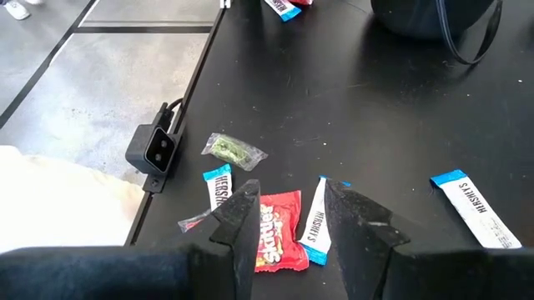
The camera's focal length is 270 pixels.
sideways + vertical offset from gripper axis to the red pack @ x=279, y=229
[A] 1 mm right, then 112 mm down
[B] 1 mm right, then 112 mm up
[A]
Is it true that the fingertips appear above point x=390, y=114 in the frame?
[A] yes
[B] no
[B]
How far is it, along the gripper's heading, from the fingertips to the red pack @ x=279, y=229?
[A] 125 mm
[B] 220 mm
[A]
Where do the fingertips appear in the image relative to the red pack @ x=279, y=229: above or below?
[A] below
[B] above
[B]
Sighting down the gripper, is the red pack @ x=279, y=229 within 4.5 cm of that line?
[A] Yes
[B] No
[B]
